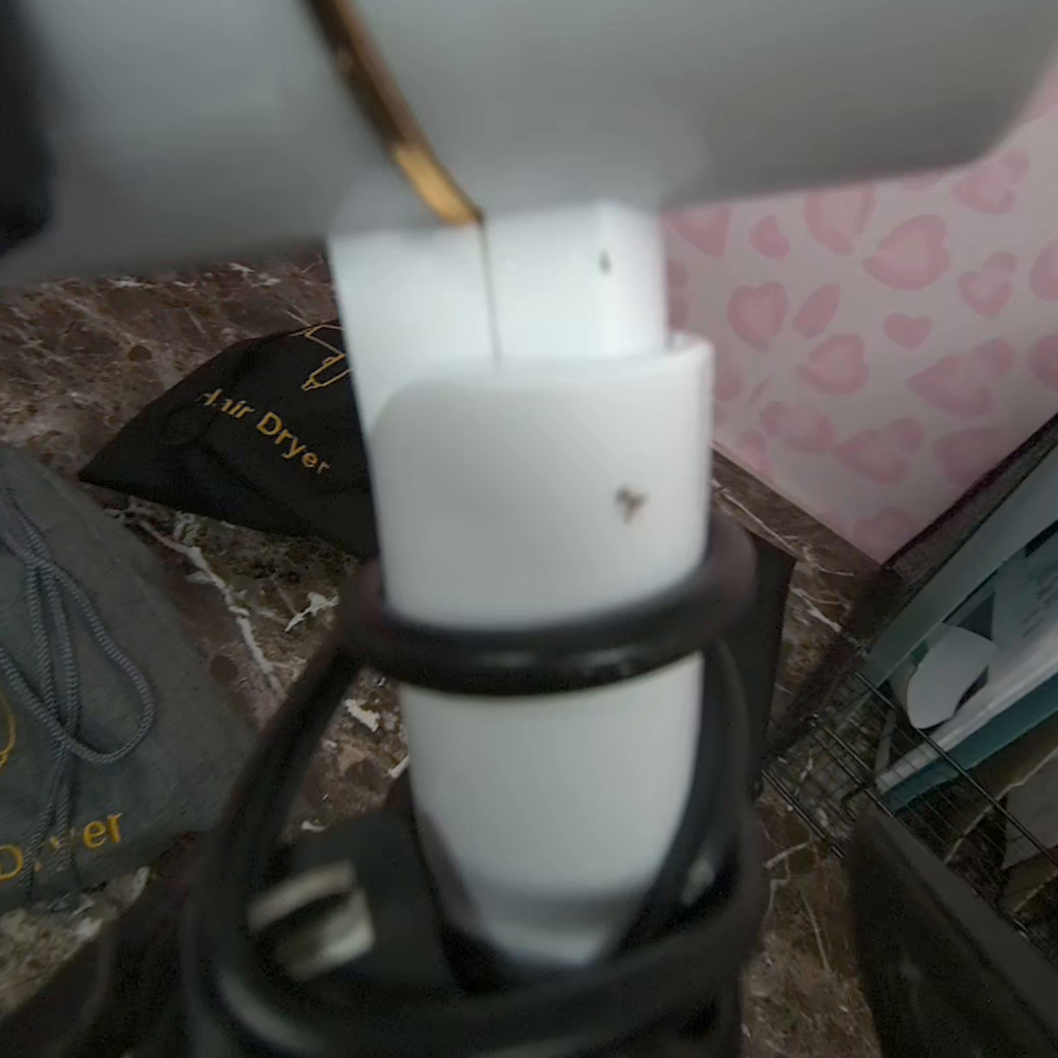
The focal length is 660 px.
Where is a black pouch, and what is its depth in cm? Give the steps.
Pixel: (246, 449)
Edge pixels: (225, 519), (273, 336)
Size in pixels = sqrt((273 - 225)^2 + (519 - 336)^2) = 189 px
Actual size ≈ 11.6 cm
Depth = focal length * actual size / size in pixels = 660 * 11.6 / 189 = 40.5 cm
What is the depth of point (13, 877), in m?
0.256
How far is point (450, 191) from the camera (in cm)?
4.8
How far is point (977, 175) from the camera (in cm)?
52.7
